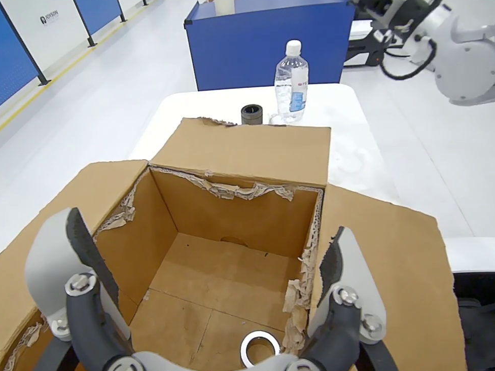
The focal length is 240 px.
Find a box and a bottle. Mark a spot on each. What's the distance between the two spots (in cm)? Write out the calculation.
Box: pixel (211, 236), depth: about 42.2 cm
Bottle: pixel (292, 71), depth: about 54.6 cm
Difference in the image plane: about 41.2 cm
Depth difference = 54.6 - 42.2 = 12.4 cm
Distance = sqrt(difference in the image plane^2 + depth difference^2) = sqrt(41.2^2 + 12.4^2) = 43.0 cm
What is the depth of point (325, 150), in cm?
30.6
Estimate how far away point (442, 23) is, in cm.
30.1
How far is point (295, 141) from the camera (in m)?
0.327
